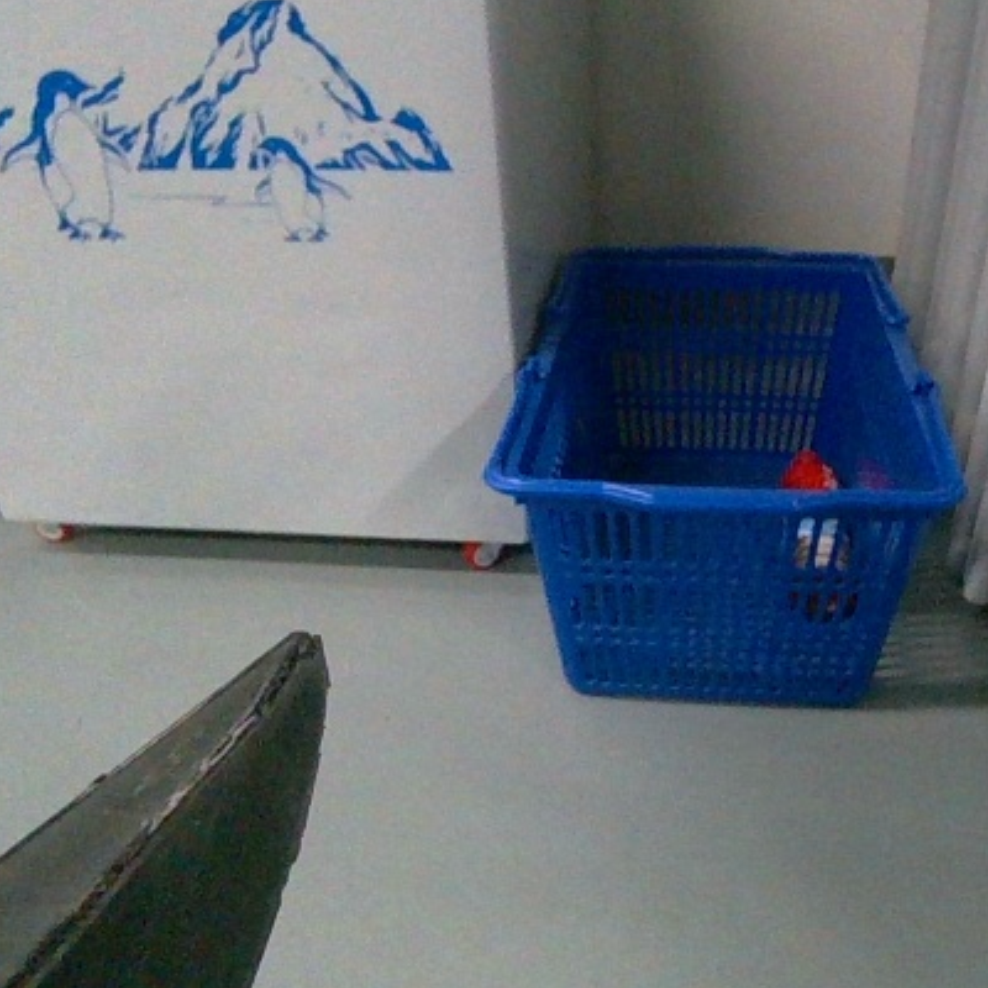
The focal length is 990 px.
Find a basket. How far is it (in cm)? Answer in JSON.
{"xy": [665, 586], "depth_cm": 77.7}
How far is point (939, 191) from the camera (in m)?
1.013
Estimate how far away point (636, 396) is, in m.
1.095
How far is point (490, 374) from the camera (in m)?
0.844
